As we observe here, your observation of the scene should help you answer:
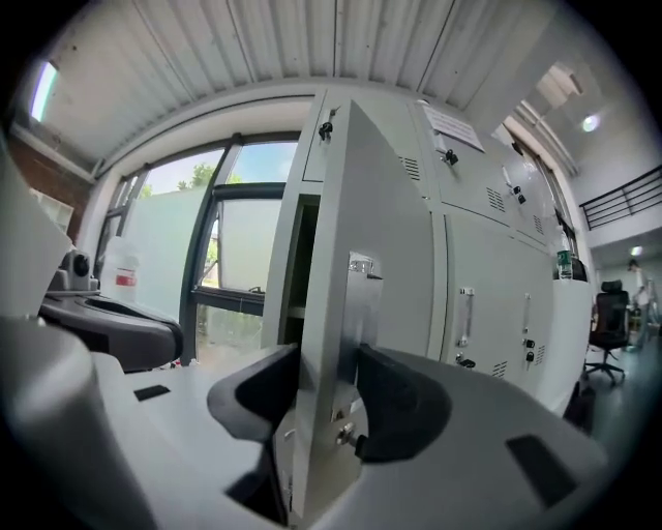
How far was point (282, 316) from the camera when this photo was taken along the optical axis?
0.247m

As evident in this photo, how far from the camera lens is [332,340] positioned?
0.271 ft

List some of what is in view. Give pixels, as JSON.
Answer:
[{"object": "metal lock plate", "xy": [363, 312]}]

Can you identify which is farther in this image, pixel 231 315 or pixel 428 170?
pixel 231 315

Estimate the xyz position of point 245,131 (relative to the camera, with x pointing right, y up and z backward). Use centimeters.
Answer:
(-80.7, 130.6, -110.8)

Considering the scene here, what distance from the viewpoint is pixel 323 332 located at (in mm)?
80

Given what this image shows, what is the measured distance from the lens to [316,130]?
297 mm

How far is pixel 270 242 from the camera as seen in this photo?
111.3 cm

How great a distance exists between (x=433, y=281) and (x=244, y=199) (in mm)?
1329

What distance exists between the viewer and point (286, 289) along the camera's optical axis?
253 millimetres

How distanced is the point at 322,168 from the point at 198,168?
1769 millimetres

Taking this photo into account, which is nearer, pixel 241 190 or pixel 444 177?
pixel 444 177

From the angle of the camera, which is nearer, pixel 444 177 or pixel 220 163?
pixel 444 177

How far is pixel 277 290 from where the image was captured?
9.57 inches

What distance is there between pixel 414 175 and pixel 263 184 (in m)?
1.099

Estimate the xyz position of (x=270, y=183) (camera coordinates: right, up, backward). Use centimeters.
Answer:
(-44.0, 62.6, -103.5)

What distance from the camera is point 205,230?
99.5 cm

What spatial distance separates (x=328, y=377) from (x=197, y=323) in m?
1.387
